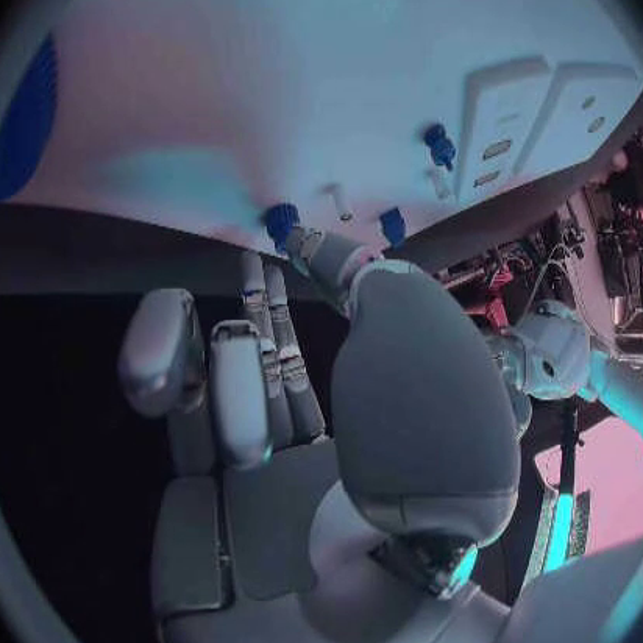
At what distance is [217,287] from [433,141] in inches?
8.76

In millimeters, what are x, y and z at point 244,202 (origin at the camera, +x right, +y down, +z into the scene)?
(-45, -55, 110)

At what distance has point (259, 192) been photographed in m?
0.108

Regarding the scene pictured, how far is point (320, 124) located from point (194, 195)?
0.227 feet

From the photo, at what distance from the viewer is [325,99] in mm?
67

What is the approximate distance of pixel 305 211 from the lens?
0.138 m

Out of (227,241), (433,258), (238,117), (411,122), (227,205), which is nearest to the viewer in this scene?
(238,117)

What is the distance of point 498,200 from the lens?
0.617 feet

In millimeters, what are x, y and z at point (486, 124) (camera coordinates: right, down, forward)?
(92, -89, 75)

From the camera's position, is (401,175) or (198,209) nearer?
(198,209)

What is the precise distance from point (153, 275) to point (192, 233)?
6.3cm

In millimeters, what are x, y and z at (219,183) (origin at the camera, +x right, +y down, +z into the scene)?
(-52, -55, 90)

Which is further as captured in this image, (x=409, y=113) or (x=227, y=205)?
(x=227, y=205)

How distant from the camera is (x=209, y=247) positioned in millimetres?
142

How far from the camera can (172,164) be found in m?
0.069

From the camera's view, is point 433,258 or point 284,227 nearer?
point 284,227

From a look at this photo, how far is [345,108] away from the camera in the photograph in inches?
2.87

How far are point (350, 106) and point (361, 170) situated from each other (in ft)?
0.141

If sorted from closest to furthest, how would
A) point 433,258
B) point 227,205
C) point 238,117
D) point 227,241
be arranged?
point 238,117, point 227,205, point 227,241, point 433,258

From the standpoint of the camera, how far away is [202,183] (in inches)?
3.38

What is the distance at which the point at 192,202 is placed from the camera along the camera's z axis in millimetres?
94

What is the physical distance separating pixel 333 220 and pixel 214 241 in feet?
0.299
